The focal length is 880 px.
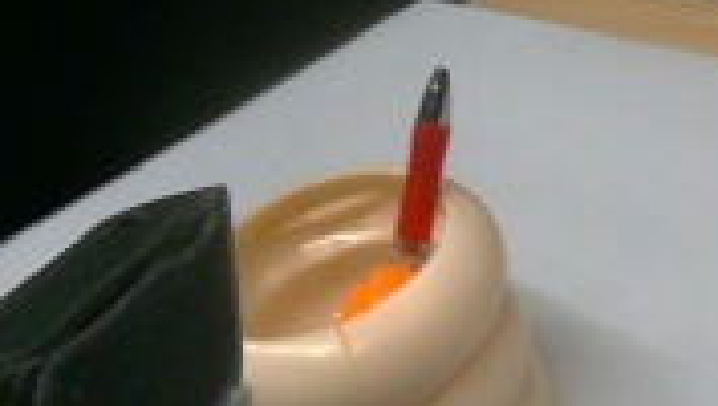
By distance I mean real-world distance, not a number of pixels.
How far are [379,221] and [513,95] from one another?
0.228 meters

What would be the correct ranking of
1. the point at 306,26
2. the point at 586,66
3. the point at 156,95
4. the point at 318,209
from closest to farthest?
the point at 318,209 → the point at 586,66 → the point at 156,95 → the point at 306,26

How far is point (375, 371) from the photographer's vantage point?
237mm

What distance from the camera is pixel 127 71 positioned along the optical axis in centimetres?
104.1

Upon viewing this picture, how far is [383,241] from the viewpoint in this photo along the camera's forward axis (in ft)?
1.039

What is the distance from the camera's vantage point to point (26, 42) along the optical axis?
97.2 centimetres

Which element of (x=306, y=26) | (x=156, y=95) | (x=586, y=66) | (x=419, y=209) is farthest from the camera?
(x=306, y=26)

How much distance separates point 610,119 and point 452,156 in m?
0.089

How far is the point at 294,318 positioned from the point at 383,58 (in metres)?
0.335

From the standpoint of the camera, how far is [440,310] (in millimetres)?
242

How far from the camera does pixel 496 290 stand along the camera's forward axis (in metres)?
0.255

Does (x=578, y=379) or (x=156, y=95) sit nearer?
(x=578, y=379)

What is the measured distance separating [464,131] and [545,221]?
0.109 meters

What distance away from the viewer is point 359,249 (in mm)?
320

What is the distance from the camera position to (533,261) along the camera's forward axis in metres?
0.388

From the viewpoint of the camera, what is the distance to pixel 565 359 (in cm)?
33.4

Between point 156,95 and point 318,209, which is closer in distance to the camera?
point 318,209

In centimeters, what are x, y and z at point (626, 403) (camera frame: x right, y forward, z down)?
(9.6, 30.7, 7.2)

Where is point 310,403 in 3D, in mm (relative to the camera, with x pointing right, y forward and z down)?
(-12, 240, 53)

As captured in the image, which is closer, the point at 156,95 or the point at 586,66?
the point at 586,66

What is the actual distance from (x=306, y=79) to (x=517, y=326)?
1.273 ft

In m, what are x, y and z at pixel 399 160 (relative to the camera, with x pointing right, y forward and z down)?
(0.024, 0.498, -0.024)

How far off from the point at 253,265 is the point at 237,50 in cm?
84.9
